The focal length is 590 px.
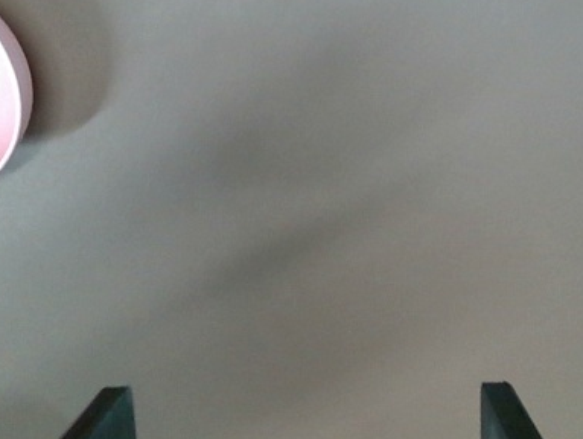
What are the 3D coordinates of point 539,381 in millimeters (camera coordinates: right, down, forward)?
(199, 130, 465)

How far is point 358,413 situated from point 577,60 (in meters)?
0.320

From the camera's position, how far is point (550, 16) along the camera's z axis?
344 millimetres

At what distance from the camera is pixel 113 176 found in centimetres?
41.6

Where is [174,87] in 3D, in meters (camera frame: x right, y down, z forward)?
(-0.075, -0.086, 0.385)

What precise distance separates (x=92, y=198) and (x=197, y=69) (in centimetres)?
12.2

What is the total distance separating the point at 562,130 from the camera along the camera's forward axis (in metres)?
0.375

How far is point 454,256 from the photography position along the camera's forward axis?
0.422m

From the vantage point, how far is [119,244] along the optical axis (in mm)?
440

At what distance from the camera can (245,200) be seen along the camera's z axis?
41.6 centimetres

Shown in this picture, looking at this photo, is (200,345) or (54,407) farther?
(54,407)

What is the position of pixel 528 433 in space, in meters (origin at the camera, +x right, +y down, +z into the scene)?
(0.049, 0.044, 0.120)

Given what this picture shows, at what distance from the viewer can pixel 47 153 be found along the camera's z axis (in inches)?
16.26

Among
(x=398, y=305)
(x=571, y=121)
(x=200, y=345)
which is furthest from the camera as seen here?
(x=200, y=345)

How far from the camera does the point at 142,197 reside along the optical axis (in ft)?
1.384

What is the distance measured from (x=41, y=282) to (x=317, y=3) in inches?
11.34

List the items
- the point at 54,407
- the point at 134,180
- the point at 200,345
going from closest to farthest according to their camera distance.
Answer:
1. the point at 134,180
2. the point at 200,345
3. the point at 54,407

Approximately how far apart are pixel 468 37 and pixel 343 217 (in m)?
0.148

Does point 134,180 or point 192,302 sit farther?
point 192,302

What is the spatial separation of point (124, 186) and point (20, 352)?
0.569ft

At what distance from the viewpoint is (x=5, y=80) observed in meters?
0.379

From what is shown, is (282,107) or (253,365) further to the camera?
(253,365)

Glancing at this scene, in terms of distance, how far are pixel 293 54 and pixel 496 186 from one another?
0.542ft
